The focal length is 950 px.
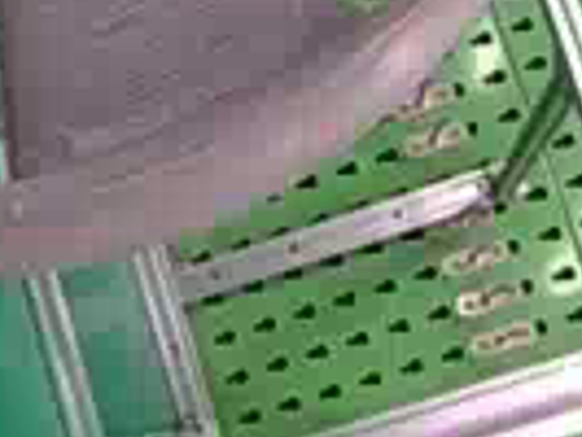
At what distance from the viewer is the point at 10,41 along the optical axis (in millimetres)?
215

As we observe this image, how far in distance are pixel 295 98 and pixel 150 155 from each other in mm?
31

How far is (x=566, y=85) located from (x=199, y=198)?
22.36 inches

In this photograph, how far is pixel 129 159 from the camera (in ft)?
0.626

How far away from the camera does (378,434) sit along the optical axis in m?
0.289

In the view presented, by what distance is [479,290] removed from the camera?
112.3 cm

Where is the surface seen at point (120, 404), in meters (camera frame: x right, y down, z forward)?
(-0.160, 0.173, 0.861)

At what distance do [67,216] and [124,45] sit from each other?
0.156 feet

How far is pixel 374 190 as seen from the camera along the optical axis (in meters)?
1.157

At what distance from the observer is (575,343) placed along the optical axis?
1.102 meters

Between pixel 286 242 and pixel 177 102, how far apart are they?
0.910 meters

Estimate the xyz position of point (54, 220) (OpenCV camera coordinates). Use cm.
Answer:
(-4.7, 0.1, 18.5)

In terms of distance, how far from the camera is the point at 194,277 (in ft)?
3.691

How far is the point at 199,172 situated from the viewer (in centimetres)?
18.8

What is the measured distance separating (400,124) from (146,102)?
0.976 meters

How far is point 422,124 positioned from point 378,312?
233 millimetres

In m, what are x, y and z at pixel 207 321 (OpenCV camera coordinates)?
(-0.102, 0.126, 1.139)

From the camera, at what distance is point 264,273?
1117 mm
